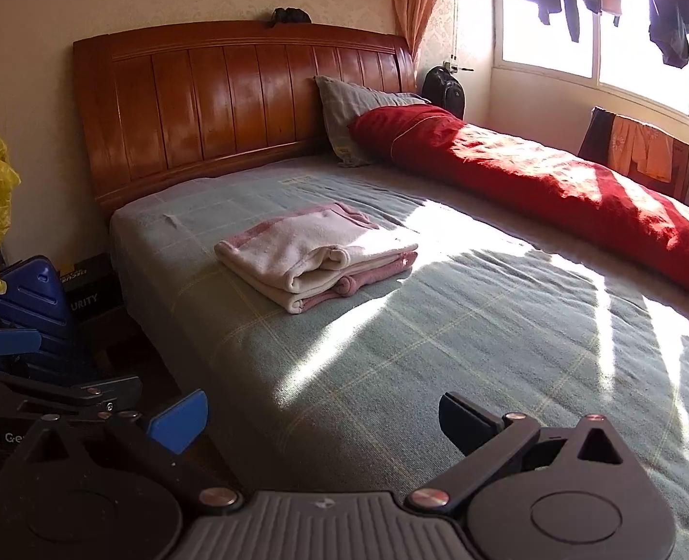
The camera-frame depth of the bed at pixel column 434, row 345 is 39.5 centimetres.
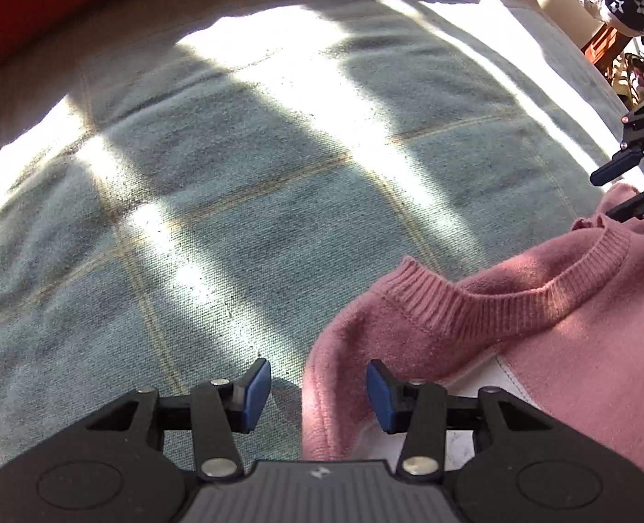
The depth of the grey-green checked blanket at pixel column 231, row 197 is 19.3 centimetres.
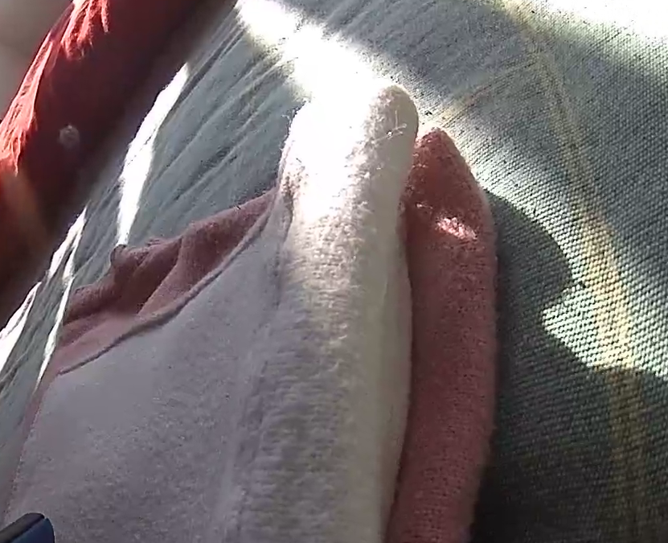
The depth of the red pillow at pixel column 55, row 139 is 78.7 centimetres.
